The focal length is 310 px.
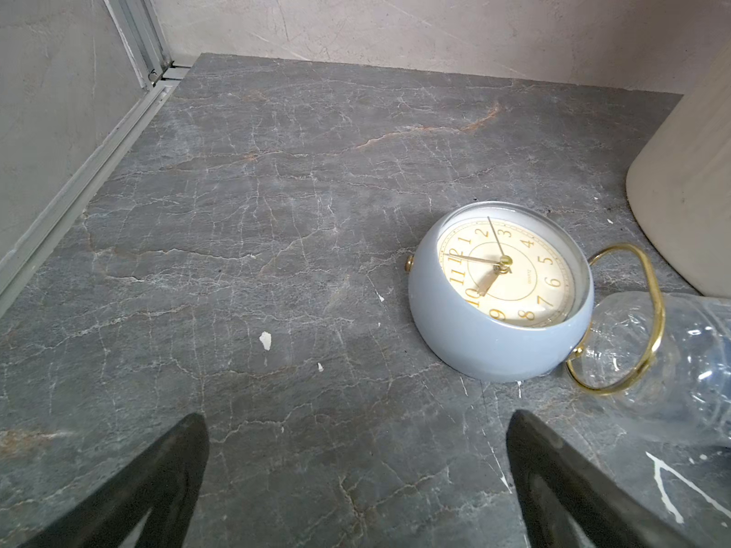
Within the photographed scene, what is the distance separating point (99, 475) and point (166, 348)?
2.16 inches

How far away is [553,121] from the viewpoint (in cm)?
31.8

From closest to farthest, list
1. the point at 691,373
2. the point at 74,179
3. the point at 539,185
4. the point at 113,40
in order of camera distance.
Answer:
the point at 691,373 → the point at 539,185 → the point at 74,179 → the point at 113,40

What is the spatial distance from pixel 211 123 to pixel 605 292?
0.342m

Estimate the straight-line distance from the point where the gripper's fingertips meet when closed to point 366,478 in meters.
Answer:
0.061

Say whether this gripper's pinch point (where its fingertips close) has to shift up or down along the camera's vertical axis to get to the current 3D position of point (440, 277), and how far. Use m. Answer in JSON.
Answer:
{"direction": "up", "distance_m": 0.045}

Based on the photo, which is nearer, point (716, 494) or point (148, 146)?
point (716, 494)

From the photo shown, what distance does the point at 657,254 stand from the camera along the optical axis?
229 mm

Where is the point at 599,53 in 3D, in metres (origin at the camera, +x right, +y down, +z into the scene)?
(0.281, -0.249, 0.364)

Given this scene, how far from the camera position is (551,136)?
0.303m

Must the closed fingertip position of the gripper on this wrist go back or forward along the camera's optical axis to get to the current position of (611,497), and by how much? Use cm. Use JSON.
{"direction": "back", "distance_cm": 3.1}

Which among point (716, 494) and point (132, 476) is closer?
point (132, 476)

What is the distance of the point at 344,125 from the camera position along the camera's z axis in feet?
0.946

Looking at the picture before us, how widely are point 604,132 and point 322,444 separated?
1.238ft

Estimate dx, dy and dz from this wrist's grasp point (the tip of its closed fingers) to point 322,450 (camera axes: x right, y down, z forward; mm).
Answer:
(-17, 30, 51)

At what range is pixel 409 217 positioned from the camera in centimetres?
23.0

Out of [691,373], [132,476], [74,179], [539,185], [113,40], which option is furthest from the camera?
[113,40]

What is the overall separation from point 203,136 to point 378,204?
0.170 meters

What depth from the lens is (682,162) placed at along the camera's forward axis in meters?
0.209

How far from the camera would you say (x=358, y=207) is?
0.232 m

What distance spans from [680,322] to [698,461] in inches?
3.24

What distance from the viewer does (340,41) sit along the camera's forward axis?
14.23 inches

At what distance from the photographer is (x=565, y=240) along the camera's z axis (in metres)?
0.154

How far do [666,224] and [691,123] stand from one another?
2.49 inches

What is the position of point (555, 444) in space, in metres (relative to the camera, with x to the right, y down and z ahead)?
(0.047, 0.040, 0.080)

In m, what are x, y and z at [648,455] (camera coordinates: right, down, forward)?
(0.138, 0.083, 0.158)

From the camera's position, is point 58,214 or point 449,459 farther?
point 58,214
